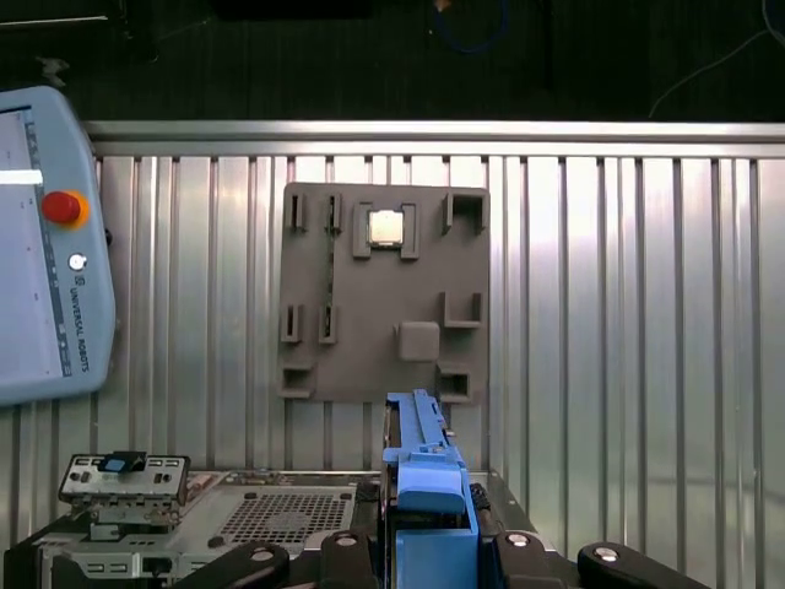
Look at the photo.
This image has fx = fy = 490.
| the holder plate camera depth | 48.3 centimeters |
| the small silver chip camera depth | 47.2 centimeters |
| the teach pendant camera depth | 45.4 centimeters |
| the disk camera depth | 13.0 centimeters |
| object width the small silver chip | 3.2 centimeters |
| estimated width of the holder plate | 20.2 centimeters |
